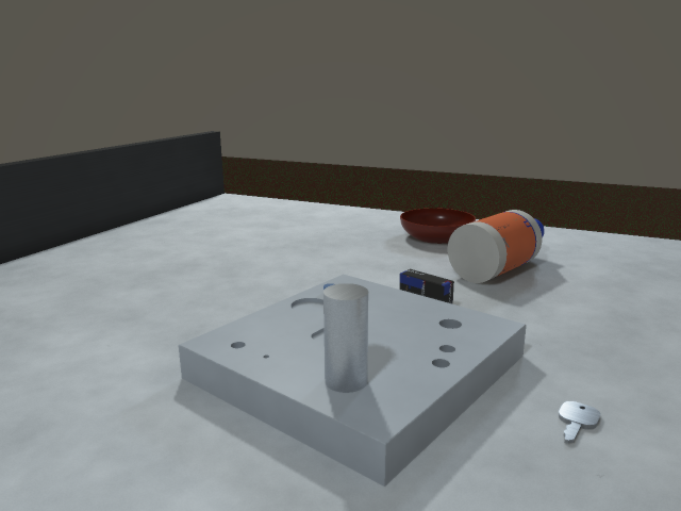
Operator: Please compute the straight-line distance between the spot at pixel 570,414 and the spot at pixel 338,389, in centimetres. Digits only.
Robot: 15.9
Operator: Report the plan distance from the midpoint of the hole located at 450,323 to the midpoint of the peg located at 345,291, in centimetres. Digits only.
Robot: 12.3
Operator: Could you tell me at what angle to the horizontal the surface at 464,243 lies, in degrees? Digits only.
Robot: 90
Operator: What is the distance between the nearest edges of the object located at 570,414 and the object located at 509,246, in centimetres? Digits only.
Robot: 22.1
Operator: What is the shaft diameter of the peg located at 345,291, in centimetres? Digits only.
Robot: 2.8
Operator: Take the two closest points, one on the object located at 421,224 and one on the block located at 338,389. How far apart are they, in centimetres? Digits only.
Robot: 20.8
